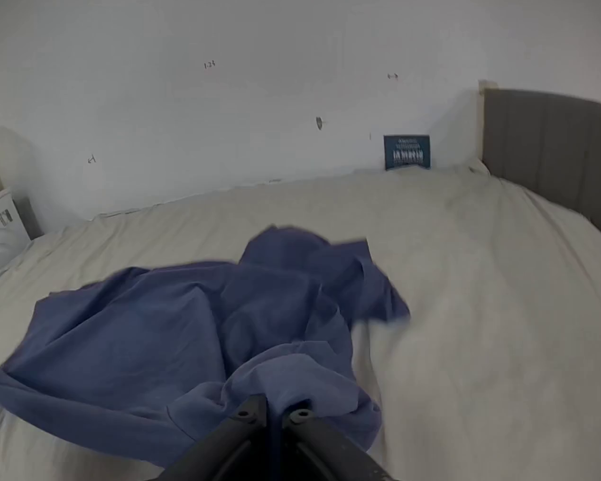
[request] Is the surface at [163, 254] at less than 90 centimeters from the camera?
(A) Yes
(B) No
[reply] A
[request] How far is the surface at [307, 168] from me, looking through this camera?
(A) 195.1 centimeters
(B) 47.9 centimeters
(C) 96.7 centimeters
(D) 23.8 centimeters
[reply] C
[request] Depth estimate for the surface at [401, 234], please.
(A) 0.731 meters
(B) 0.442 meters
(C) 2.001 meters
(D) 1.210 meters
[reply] B
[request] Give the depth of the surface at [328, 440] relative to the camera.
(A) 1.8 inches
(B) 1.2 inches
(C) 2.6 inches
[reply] C
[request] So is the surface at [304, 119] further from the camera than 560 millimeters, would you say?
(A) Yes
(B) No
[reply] A
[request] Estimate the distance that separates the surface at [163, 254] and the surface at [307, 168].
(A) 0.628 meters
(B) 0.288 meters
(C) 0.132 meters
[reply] A
